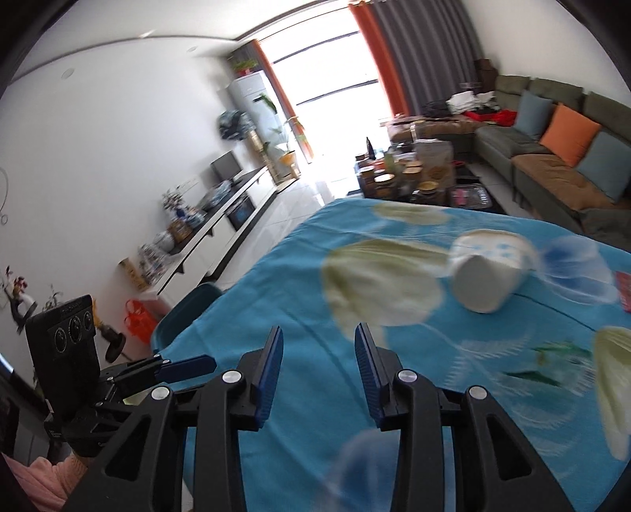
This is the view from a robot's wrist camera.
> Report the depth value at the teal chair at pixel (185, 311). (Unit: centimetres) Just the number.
48.1
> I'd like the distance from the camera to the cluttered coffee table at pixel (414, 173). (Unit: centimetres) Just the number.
81.6
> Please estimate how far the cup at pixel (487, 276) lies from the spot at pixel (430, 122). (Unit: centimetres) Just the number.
217.8
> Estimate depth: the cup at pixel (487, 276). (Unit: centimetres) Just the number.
15.5
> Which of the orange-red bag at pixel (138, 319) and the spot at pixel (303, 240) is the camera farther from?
orange-red bag at pixel (138, 319)
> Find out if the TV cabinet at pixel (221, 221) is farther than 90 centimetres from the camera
Yes.
